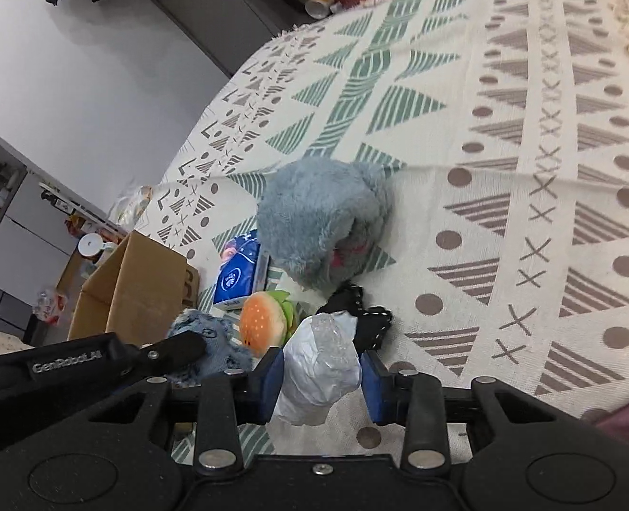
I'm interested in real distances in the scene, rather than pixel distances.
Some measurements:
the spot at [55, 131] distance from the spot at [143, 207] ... 51.7 cm
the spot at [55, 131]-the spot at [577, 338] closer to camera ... the spot at [577, 338]
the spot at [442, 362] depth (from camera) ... 19.0 cm
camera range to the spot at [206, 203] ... 46.2 cm
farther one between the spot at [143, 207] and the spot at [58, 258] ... the spot at [58, 258]
